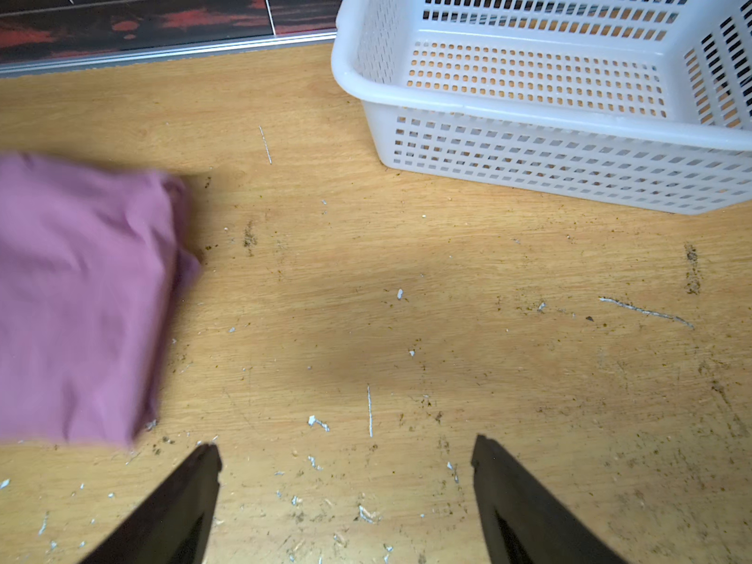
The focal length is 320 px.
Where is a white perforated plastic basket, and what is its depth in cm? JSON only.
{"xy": [607, 100], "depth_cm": 31.8}
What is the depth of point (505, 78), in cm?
33.6
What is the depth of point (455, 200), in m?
0.29
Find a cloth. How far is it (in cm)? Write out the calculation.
Position in the image: (27, 290)
Edges: (36, 437), (40, 156)
Apparent size = √((40 − 36)² + (437 − 156)²) = 281 px
True size ≈ 19.0 cm
Depth = focal length × true size / apparent size = 320 × 19.0 / 281 = 21.6 cm
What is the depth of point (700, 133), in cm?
17.2
